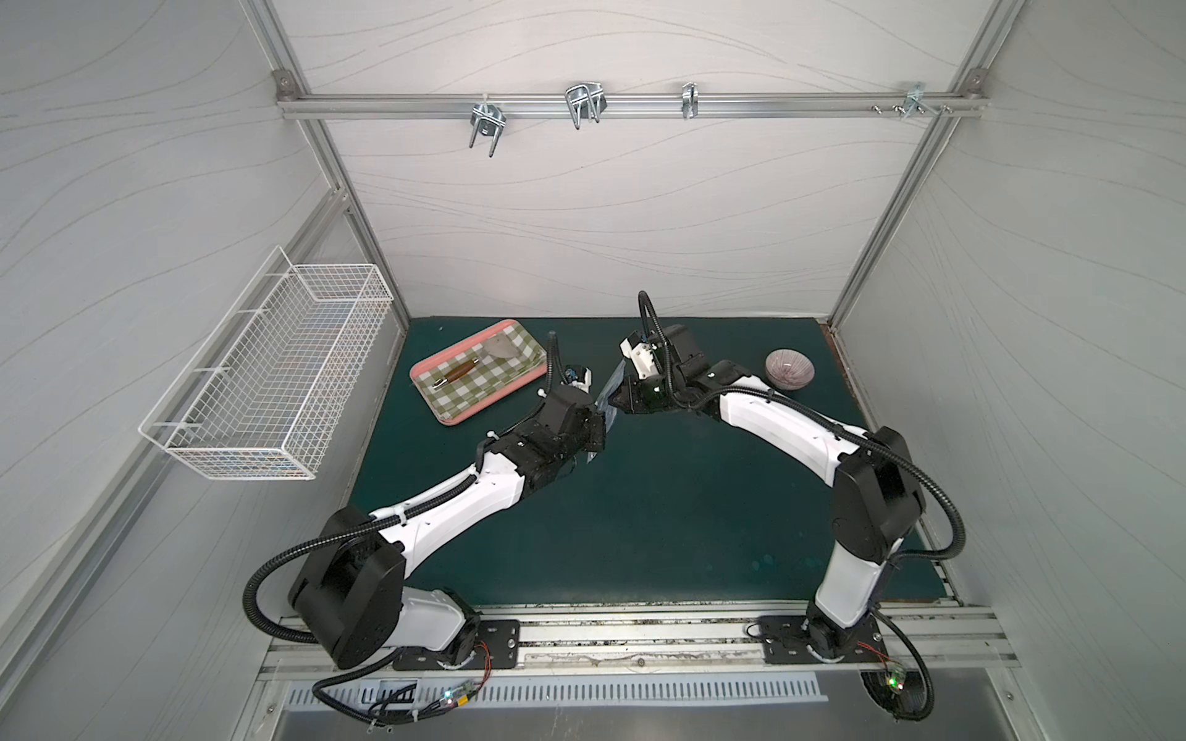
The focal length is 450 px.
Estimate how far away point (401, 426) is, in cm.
102.9
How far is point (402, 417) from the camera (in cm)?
103.1
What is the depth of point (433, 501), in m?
0.483
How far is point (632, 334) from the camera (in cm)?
81.2
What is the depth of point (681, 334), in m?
0.686
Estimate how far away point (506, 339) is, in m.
1.182
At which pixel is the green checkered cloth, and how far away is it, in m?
(490, 365), 1.132 m
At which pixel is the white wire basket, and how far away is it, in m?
(304, 334), 0.770 m
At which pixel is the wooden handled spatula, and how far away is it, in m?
(499, 344), 1.157 m
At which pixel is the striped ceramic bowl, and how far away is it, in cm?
(788, 369), 111.6 cm
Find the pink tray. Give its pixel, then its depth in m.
(456, 382), 1.092 m
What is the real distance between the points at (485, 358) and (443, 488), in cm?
65.0
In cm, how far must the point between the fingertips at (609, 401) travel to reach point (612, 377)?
4.9
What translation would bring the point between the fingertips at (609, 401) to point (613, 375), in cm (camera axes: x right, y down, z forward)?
0.9, -4.9, 1.4
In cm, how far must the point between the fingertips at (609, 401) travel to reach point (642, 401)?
10.9
